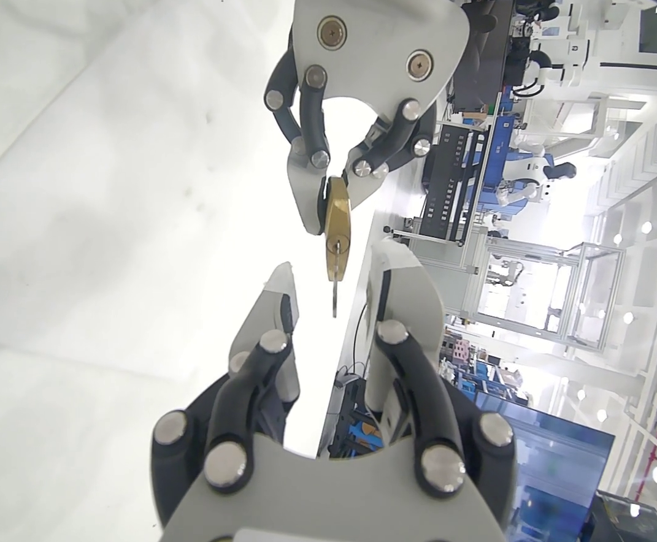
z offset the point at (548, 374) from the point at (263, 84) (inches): 209.0
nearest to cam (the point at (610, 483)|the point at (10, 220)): point at (10, 220)
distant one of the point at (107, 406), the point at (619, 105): point at (619, 105)
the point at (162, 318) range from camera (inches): 9.5
